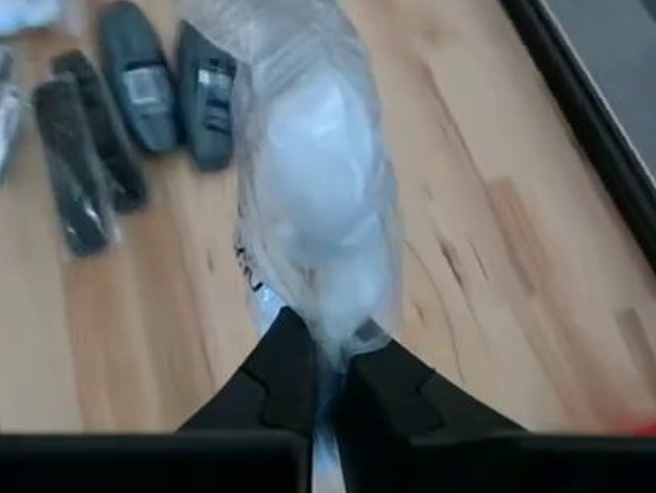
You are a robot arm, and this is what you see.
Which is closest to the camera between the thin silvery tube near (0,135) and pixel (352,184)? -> Pixel (352,184)
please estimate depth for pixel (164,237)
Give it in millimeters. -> About 340 mm
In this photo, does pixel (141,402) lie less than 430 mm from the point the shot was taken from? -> Yes
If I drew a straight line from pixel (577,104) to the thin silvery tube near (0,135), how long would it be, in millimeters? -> About 434 mm
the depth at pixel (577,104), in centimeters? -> About 43.9 cm
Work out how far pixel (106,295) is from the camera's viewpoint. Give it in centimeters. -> About 31.8 cm
